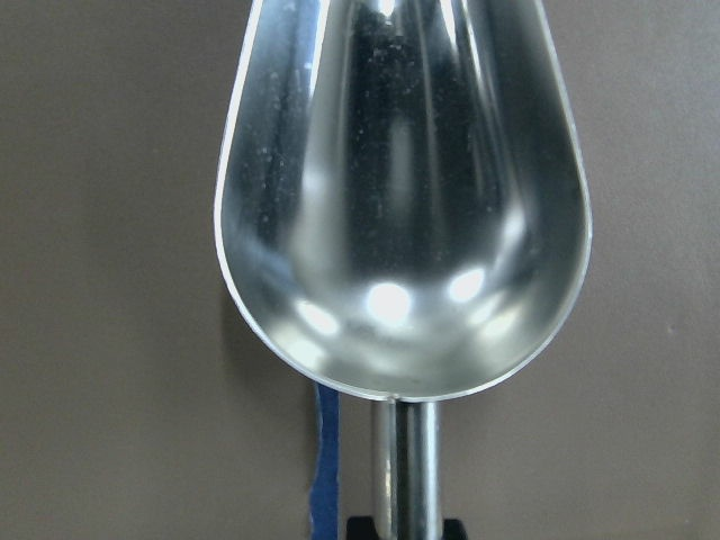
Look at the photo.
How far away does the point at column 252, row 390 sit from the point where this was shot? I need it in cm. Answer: 17.8 centimetres.
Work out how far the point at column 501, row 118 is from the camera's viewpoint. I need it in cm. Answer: 14.7 centimetres.
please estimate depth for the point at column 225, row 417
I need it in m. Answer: 0.178 metres.
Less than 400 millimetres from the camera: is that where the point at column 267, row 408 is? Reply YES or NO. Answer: YES.
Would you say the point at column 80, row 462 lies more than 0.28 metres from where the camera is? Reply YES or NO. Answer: NO.
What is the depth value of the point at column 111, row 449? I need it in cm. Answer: 17.6 centimetres.
